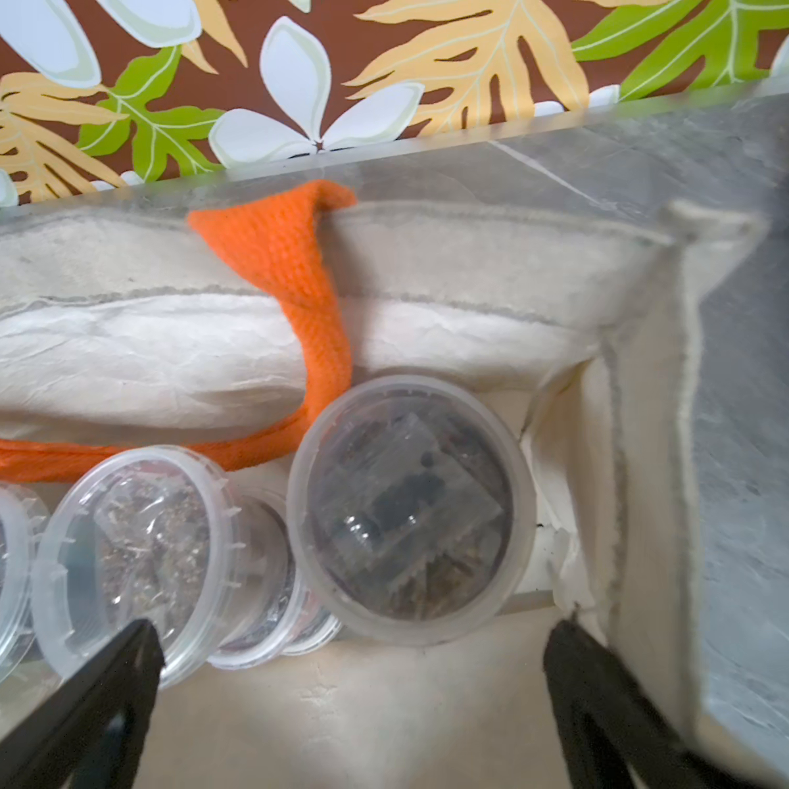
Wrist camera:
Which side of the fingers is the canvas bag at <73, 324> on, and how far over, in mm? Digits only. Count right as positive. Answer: -96
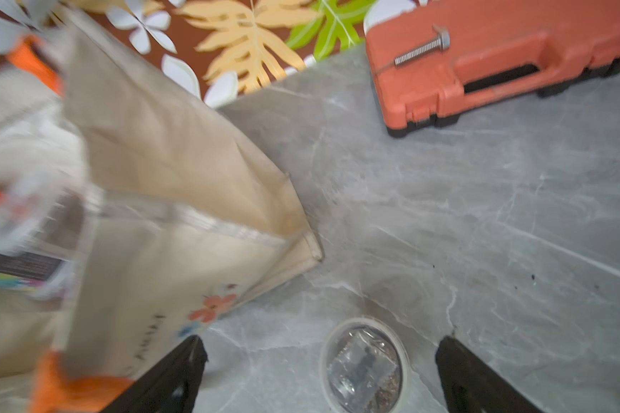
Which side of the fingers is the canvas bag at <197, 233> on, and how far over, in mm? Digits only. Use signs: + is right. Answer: -75
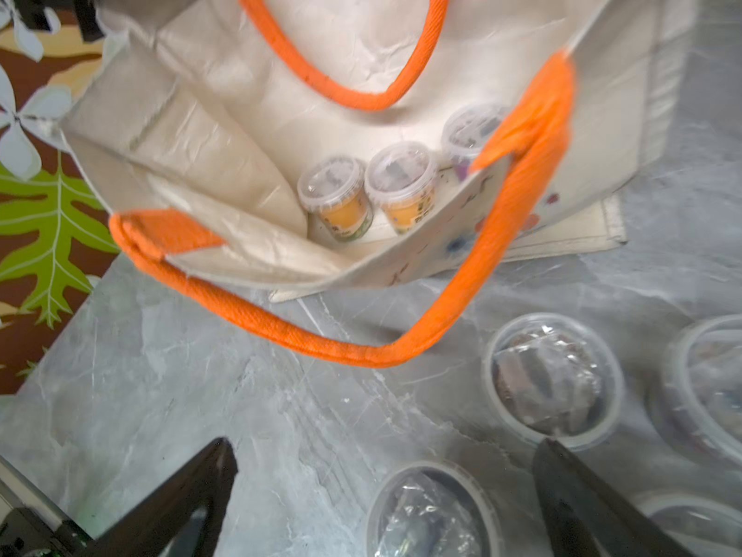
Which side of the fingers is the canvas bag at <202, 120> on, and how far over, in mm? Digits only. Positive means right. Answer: -124
